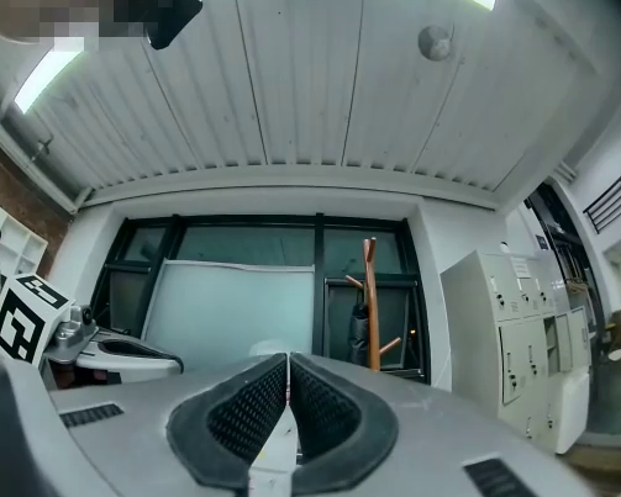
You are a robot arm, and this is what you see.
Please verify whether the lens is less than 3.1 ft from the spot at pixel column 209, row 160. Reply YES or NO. NO
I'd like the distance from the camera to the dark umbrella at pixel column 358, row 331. The dark umbrella at pixel column 358, row 331 sits about 1.9 ft away.
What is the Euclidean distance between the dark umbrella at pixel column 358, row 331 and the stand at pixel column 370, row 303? I'd say 0.3 ft.
